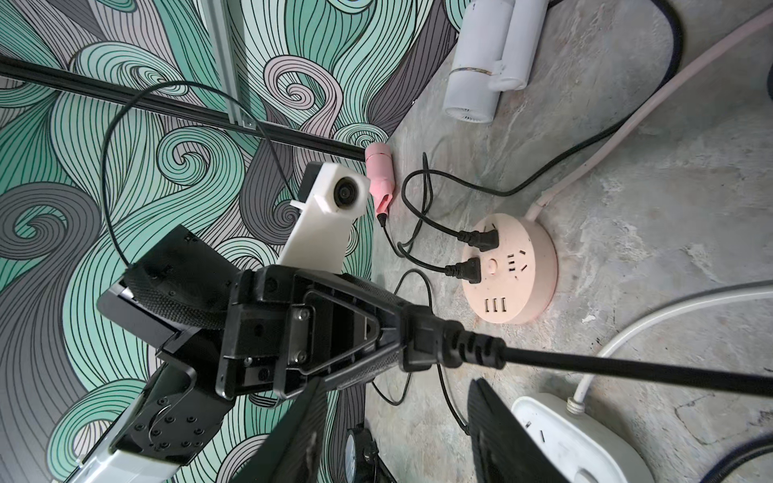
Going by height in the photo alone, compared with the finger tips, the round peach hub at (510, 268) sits higher.
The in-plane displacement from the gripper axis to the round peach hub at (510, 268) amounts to 11.3 cm to the right and 5.5 cm down.
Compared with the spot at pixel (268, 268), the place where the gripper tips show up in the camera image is lower.
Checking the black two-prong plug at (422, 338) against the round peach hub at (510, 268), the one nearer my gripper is the black two-prong plug.
